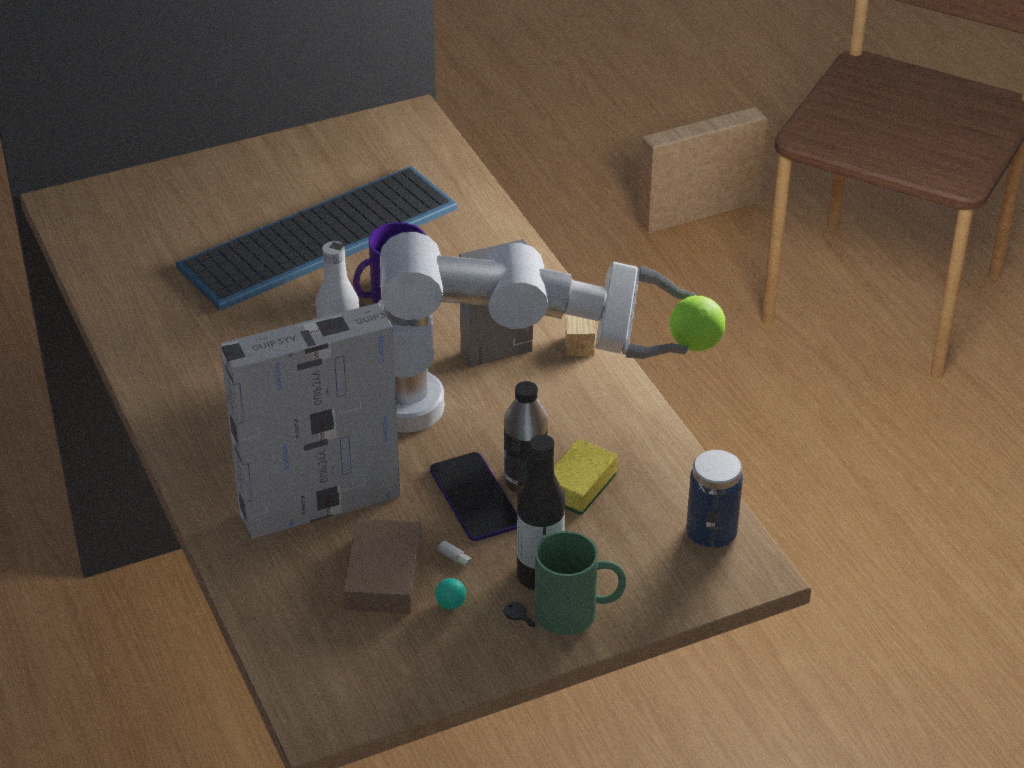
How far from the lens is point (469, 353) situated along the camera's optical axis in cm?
301.4

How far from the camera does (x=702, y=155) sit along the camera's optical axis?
4654 mm

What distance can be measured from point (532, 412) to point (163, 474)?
0.52 m

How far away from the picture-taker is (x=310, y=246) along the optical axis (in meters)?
3.22

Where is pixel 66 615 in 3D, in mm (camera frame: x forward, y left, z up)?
(3851, 817, -424)

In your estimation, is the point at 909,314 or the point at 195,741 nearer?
the point at 195,741

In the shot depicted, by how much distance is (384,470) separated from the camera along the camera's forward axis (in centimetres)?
278.6

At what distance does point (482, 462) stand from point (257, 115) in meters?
0.88

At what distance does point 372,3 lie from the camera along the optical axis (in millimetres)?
3412

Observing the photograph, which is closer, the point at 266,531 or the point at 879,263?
the point at 266,531

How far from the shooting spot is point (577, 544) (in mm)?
2638

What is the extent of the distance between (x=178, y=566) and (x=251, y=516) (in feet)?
4.10

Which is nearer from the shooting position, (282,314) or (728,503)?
(728,503)

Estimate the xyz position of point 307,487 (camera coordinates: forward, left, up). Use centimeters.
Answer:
(274.9, 26.8, -13.5)

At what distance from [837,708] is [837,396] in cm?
83.7

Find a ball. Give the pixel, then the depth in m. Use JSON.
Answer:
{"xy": [450, 593], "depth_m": 2.648}

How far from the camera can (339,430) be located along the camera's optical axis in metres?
2.71

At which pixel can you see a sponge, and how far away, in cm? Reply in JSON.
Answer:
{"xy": [584, 474], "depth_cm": 280.9}

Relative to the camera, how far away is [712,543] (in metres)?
2.75
